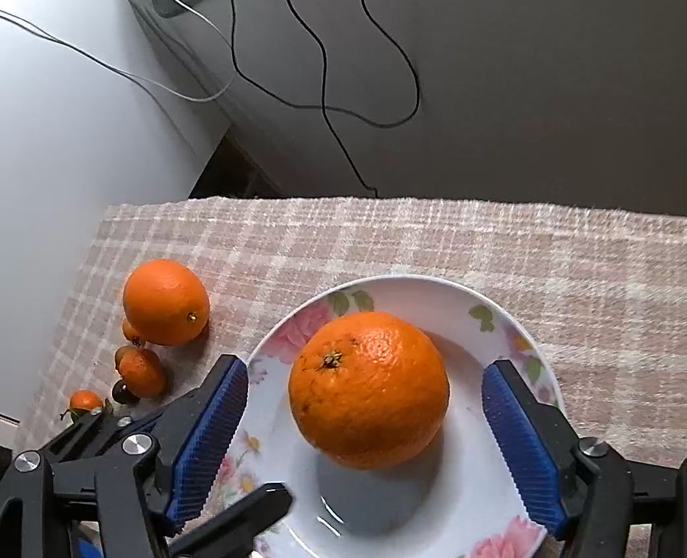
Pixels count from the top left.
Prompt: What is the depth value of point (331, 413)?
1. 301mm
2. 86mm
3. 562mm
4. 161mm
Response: 4.

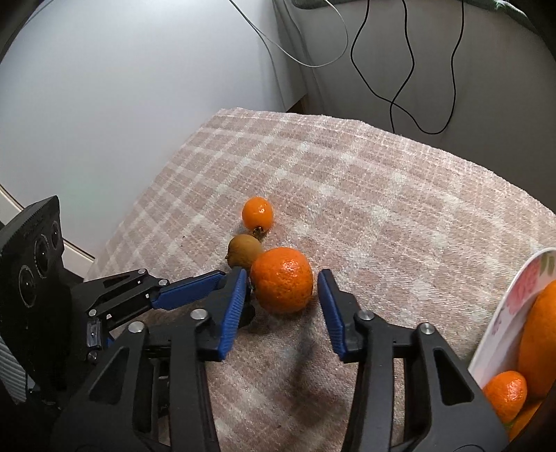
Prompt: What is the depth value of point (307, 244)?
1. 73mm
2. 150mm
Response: 2.

